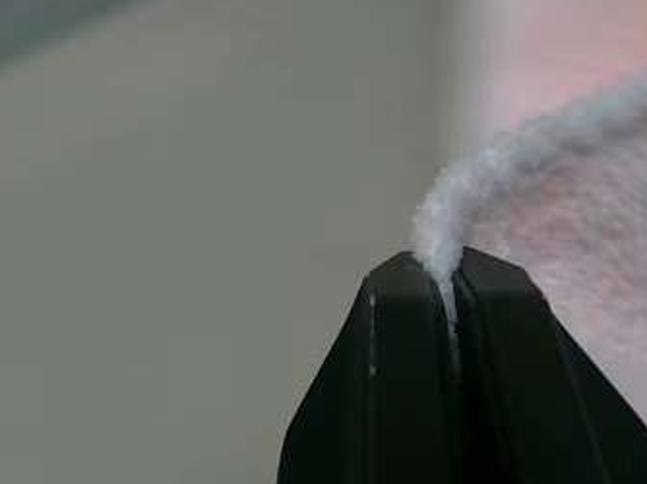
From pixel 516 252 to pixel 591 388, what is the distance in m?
0.034

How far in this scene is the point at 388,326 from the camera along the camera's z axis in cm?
7.6

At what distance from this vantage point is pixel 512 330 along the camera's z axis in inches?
2.88

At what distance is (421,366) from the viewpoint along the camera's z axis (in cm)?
7.1

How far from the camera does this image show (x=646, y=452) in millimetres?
64

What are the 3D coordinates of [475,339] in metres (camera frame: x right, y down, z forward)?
(0.015, 0.009, 0.073)

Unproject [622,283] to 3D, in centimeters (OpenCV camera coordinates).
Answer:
(4.4, 0.6, 11.0)

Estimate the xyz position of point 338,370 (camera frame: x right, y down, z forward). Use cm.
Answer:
(0.1, 1.2, 7.3)

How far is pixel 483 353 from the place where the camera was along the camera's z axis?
0.071 m

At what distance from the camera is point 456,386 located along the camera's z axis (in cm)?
7.2

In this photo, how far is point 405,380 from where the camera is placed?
0.069 m

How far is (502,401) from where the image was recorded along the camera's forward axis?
2.60 inches

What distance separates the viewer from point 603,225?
10.8 cm
